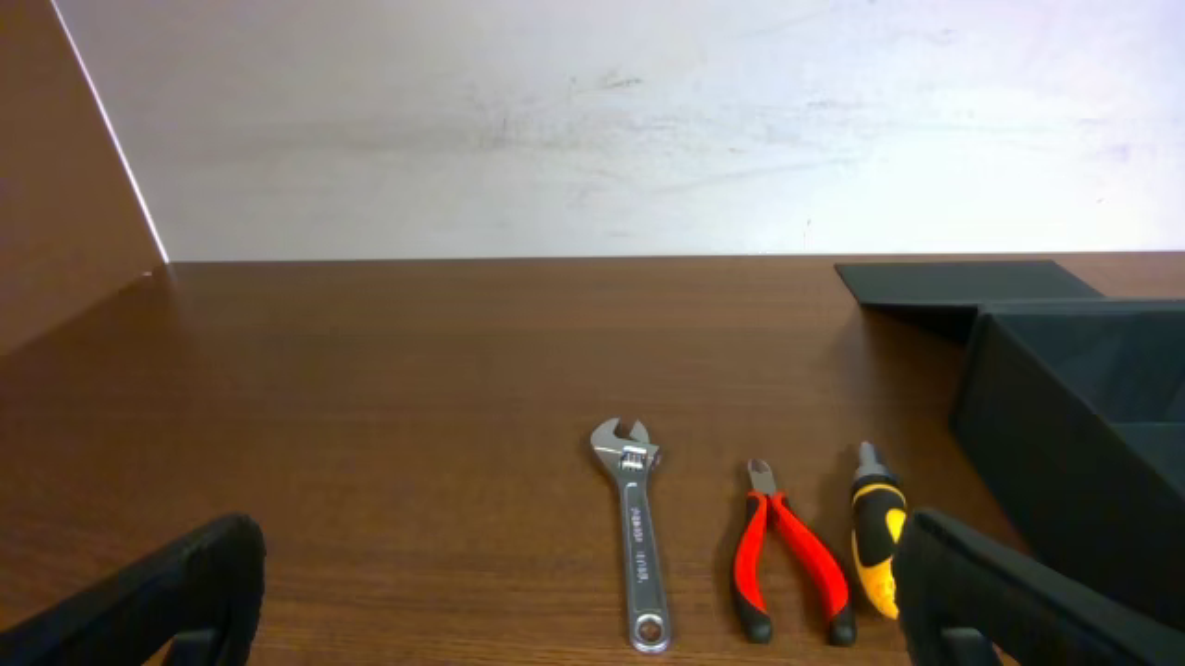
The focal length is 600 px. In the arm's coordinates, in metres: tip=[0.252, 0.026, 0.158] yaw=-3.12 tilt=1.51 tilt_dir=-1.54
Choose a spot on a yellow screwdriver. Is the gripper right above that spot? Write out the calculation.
Yellow screwdriver: at (878, 500)
Spot straight below the gripper: below the picture
Error right in the picture ≈ 0.132 m
Error up in the picture ≈ 0.147 m
Picture right, in the arm's axes = (cos(yaw), sin(yaw)) = (cos(-3.12), sin(-3.12)) = (-1.000, -0.022)
Picture up, in the arm's axes = (-sin(yaw), cos(yaw)) = (0.022, -1.000)
Move = error right · picture right + error up · picture up = 0.132 · (-1.000, -0.022) + 0.147 · (0.022, -1.000) = (-0.129, -0.150) m
Goal = tip + move = (0.252, 0.026) + (-0.129, -0.150) = (0.123, -0.124) m
Distance to move = √((-0.129)² + (-0.150)²) = 0.198 m
Lined up (within 0.02 m)? 0.198 ≥ 0.02, so no
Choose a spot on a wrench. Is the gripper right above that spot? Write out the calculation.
Wrench: at (626, 456)
Spot straight below the gripper: below the picture
Error right in the picture ≈ 0.011 m
Error up in the picture ≈ 0.202 m
Picture right, in the arm's axes = (cos(yaw), sin(yaw)) = (cos(-3.12), sin(-3.12)) = (-1.000, -0.022)
Picture up, in the arm's axes = (-sin(yaw), cos(yaw)) = (0.022, -1.000)
Move = error right · picture right + error up · picture up = 0.011 · (-1.000, -0.022) + 0.202 · (0.022, -1.000) = (-0.007, -0.202) m
Goal = tip + move = (0.252, 0.026) + (-0.007, -0.202) = (0.245, -0.176) m
Distance to move = √((-0.007)² + (-0.202)²) = 0.202 m
Lined up (within 0.02 m)? 0.202 ≥ 0.02, so no
